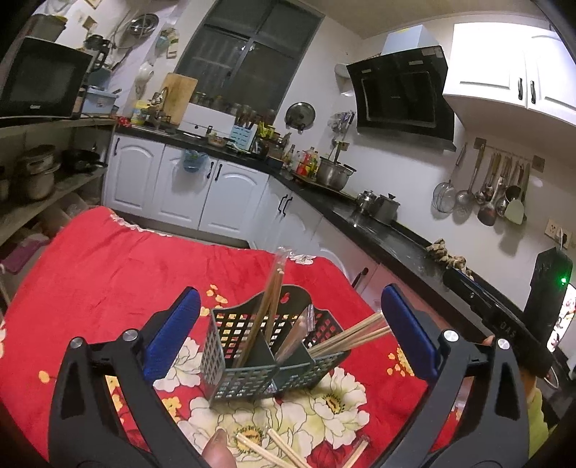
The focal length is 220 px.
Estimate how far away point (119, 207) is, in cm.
133.9
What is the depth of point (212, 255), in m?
0.527
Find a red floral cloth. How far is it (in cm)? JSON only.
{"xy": [104, 273], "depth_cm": 30.0}
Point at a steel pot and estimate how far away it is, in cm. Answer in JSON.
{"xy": [333, 174], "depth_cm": 140.0}
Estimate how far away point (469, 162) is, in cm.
82.1
